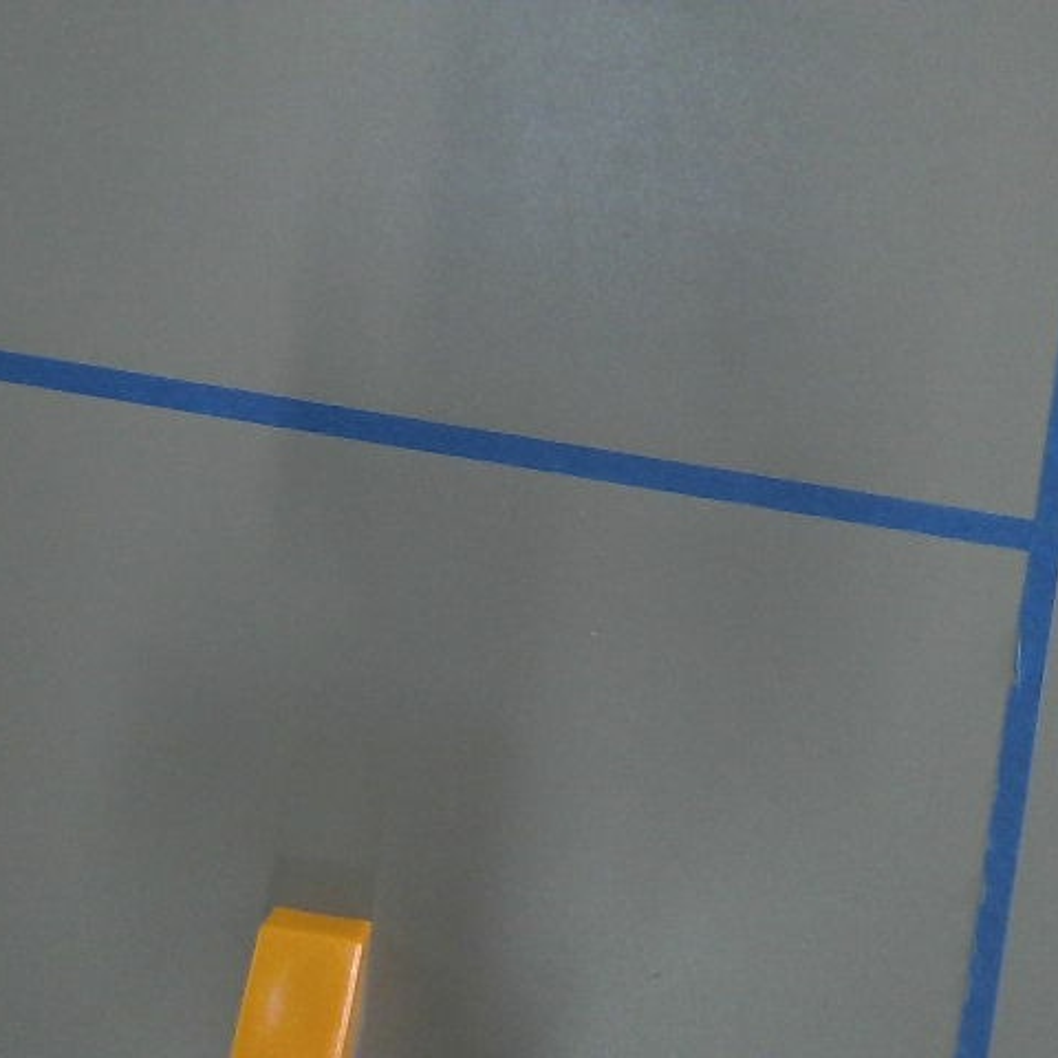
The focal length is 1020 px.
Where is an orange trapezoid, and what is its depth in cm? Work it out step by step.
Pixel: (309, 986)
Edge pixels: (248, 980), (359, 997)
Apparent size = √((359 - 248)² + (997 - 980)²) = 112 px
Real size ≈ 3.2 cm
Depth = focal length · real size / apparent size = 1020 · 3.2 / 112 = 29.1 cm
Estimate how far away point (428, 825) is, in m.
0.319
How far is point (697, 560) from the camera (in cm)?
32.0
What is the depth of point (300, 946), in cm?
29.7
